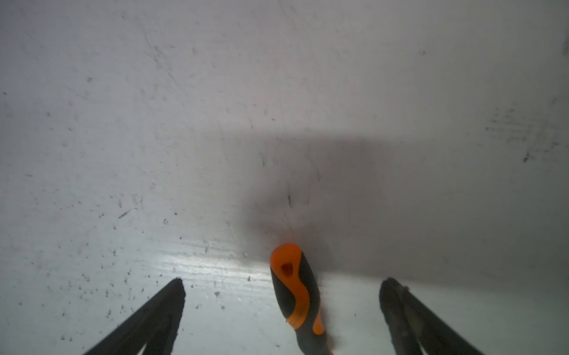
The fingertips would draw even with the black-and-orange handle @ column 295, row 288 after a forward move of 1.1 cm.
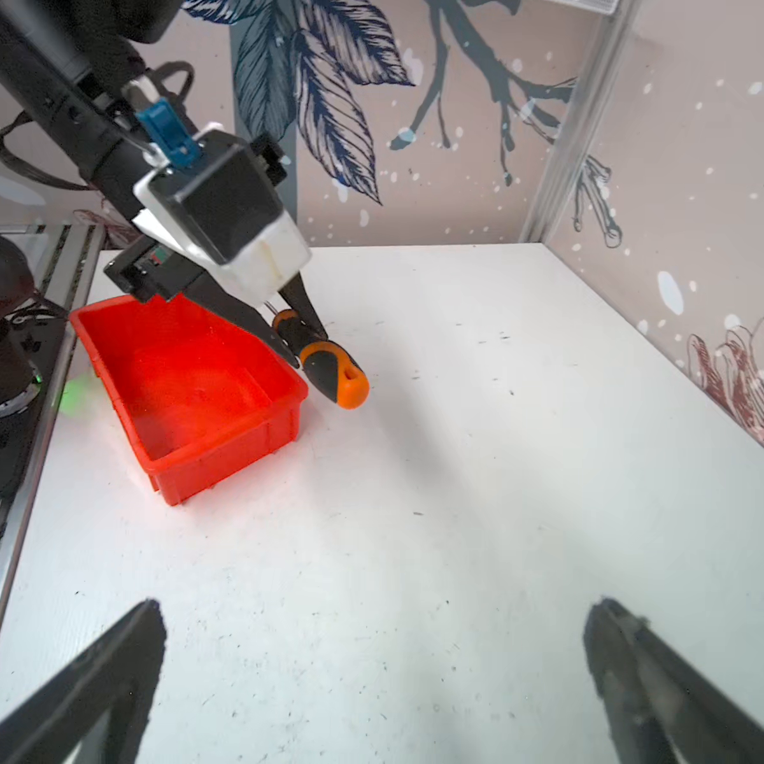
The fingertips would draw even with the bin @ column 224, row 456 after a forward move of 21.3 cm.
